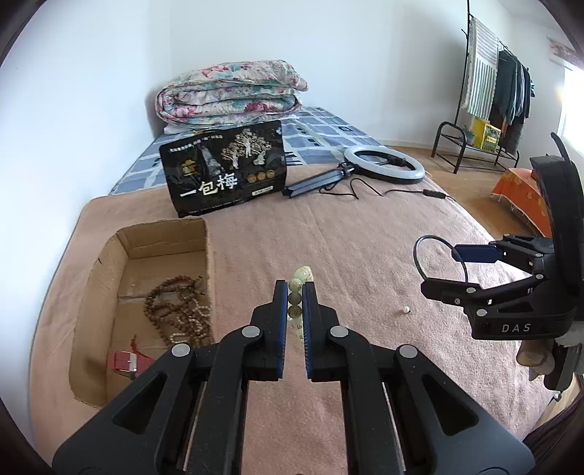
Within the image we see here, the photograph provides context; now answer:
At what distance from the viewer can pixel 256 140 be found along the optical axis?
1.303ft

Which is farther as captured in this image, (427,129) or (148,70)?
(427,129)

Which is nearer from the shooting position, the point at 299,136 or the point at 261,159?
the point at 261,159

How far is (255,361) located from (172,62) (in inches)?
65.74

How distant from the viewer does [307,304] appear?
0.327 feet

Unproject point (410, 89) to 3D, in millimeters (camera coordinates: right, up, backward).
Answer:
(1004, 1207, -1465)

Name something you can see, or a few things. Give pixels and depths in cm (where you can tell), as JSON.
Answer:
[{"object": "pale green bead bracelet", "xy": [296, 289]}, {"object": "cardboard box", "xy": [166, 236], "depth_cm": 30.3}, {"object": "clothes rack", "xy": [500, 91]}, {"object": "red watch strap", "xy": [128, 362]}, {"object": "black snack bag", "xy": [225, 172], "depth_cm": 39.9}, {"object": "folded floral quilt", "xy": [230, 93], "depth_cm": 89.4}]

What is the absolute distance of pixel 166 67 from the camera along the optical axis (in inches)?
37.34

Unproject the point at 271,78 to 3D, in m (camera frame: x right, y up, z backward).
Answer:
(-0.098, 0.696, -0.864)

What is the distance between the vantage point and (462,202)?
3.714ft

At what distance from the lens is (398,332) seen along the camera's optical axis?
23.8 centimetres

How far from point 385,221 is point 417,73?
1.864m

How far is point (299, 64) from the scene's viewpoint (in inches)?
49.07

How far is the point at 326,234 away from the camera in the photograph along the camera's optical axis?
377 millimetres

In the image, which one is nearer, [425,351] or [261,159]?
[425,351]

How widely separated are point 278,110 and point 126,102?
72.2 cm

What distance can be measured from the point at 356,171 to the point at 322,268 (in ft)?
1.105

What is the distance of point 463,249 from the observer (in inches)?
7.22
